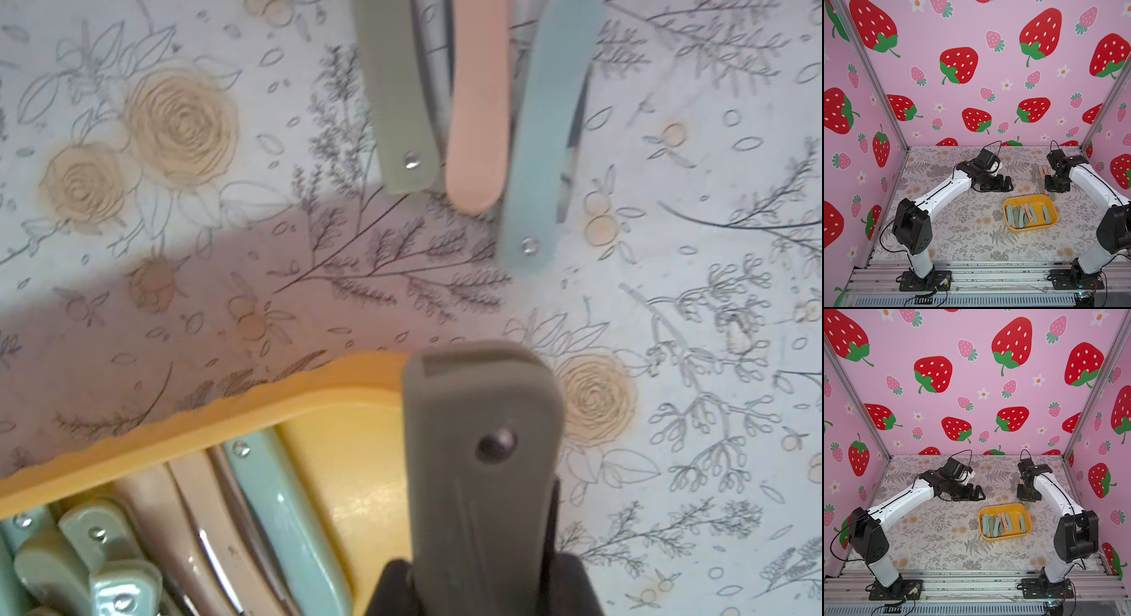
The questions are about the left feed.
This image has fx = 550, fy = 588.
Input: Give me the range from the camera to the fruit knife at pixel column 480, row 459.
[A] 0.046 m [B] 0.076 m
Output: B
Input: Could you estimate how far the spot at pixel column 625, row 434 is from the camera?
[A] 0.222 m [B] 0.035 m [C] 0.120 m [D] 0.065 m
Output: A
Input: From where this photo was taken, how far away is the spot at pixel column 463, row 121?
[A] 0.128 m [B] 0.196 m [C] 0.299 m
Output: B
Input: Looking from the camera, how much further away is the spot at pixel column 398, row 498 than the spot at pixel column 636, row 37?
[A] 0.026 m [B] 0.049 m
Output: B
